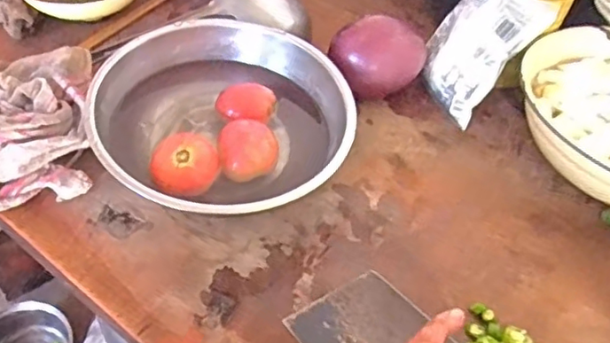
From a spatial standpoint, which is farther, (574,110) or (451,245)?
(574,110)

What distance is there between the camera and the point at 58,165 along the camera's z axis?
0.530 metres

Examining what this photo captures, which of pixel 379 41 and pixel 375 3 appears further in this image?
pixel 375 3

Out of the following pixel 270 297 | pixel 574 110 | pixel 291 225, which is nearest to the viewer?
pixel 270 297

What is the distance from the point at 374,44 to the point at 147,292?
33.2cm

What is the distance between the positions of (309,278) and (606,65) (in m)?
0.400

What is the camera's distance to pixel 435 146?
0.619 m

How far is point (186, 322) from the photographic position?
1.554 ft

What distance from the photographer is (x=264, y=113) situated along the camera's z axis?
1.908 ft

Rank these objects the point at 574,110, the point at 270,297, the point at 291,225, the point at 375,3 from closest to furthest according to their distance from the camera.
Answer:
1. the point at 270,297
2. the point at 291,225
3. the point at 574,110
4. the point at 375,3

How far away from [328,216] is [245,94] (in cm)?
14.3

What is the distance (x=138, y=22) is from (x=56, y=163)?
0.246m

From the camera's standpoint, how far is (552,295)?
0.527m

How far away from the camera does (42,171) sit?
0.527 meters

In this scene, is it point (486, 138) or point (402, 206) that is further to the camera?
point (486, 138)

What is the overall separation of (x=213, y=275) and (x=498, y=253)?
0.250 metres

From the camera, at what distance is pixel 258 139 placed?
536 mm

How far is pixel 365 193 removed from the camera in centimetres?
57.9

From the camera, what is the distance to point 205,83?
61.7cm

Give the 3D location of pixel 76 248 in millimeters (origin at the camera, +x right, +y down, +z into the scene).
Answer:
(-199, 68, 501)

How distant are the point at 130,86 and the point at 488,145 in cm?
36.4

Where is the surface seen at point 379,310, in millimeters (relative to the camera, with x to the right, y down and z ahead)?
(52, 100, 441)

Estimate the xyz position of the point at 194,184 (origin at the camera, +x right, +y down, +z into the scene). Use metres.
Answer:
(-0.096, 0.012, 0.507)
